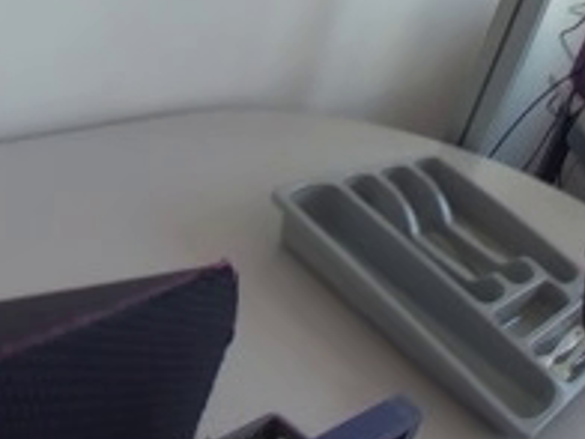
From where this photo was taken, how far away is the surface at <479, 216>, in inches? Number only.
33.1
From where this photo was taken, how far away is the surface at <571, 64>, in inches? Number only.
61.0
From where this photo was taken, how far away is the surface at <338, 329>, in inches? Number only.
25.5
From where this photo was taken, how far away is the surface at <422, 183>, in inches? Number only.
32.6
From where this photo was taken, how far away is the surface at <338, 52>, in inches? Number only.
43.3
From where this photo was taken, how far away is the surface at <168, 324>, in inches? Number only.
3.5
